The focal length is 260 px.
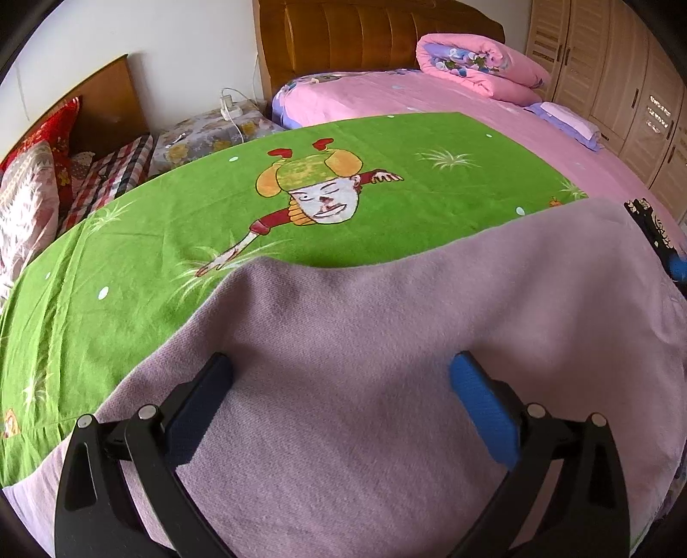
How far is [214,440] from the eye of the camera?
0.08m

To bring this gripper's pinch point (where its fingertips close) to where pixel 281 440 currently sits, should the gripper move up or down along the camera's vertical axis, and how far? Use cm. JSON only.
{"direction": "down", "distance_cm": 2.1}

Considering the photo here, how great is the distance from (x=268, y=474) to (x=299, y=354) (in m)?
0.05

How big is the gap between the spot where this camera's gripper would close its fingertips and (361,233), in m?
0.07

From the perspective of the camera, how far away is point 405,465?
75 mm

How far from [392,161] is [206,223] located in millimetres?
167

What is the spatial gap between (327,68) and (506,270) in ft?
4.28

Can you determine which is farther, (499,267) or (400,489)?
(499,267)

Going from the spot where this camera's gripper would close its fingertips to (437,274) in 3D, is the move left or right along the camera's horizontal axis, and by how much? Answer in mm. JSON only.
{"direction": "right", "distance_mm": 47}

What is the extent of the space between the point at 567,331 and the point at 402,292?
9.6cm

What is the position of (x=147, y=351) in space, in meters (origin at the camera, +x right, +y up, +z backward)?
(-0.109, -0.038, -0.116)

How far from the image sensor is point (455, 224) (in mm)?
170

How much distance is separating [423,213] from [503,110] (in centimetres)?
98.6

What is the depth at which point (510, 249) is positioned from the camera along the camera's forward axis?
0.13m

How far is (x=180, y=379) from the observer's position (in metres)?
0.09

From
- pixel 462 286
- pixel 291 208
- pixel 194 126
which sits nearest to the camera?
pixel 462 286

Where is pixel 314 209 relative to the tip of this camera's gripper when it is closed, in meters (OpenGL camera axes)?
(-0.019, 0.086, -0.048)

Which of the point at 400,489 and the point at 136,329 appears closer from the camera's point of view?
the point at 400,489

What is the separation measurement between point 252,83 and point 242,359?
1.42 meters

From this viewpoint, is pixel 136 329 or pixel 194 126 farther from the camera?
pixel 194 126

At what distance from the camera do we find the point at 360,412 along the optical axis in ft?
0.28

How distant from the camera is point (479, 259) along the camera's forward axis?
127mm

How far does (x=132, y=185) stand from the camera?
0.64 metres

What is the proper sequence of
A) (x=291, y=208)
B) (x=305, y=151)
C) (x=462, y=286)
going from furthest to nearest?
(x=305, y=151) > (x=291, y=208) > (x=462, y=286)

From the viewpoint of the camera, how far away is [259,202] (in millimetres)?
187

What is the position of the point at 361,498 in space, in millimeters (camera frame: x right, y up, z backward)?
(7, -71, -67)

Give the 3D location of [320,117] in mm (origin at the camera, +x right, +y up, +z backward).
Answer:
(-64, 502, -690)
